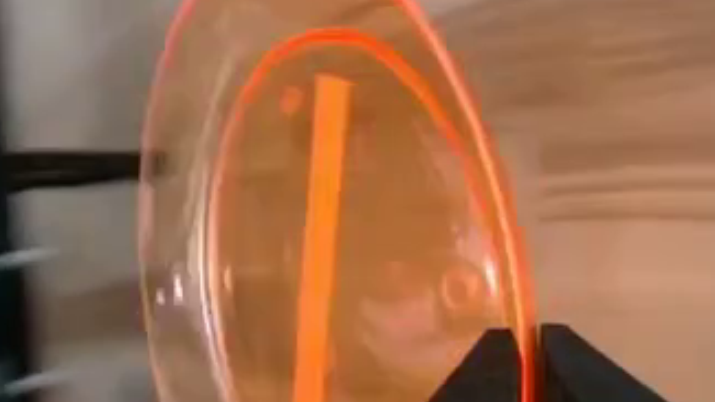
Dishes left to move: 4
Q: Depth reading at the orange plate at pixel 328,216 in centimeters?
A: 16.2 centimetres.
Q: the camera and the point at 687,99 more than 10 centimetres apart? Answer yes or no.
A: Yes.
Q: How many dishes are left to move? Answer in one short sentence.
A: There are 4 dishes left to move.
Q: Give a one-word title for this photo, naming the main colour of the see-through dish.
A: Orange
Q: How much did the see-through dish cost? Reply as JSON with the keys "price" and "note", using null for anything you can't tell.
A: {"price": null, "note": "The photo can't show what the dish cost."}
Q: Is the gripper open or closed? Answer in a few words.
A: Closed, or nearly closed.
